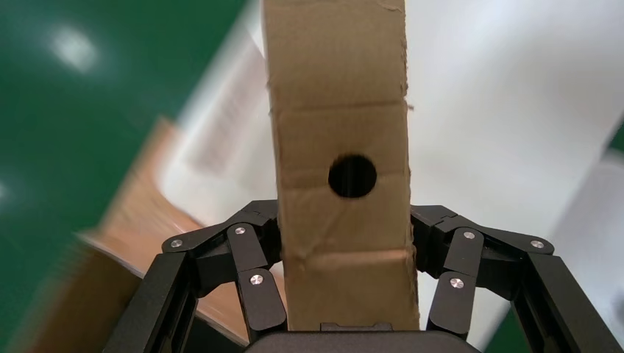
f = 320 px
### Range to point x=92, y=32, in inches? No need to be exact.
Along the camera's viewing axis, point x=92, y=32 is 22 inches out.

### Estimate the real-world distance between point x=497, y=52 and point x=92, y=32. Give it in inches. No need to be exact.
Measured point to point, point x=497, y=52 and point x=92, y=32 are 27 inches apart.

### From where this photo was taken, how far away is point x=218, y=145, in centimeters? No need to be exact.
Point x=218, y=145 appears at a camera distance of 56 centimeters.

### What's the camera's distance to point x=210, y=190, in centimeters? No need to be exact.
In this image, the depth of point x=210, y=190 is roughly 56 centimeters.

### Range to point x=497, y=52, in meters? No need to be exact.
In this image, the depth of point x=497, y=52 is roughly 0.51 meters.

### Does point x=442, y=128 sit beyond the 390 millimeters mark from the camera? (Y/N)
Y.

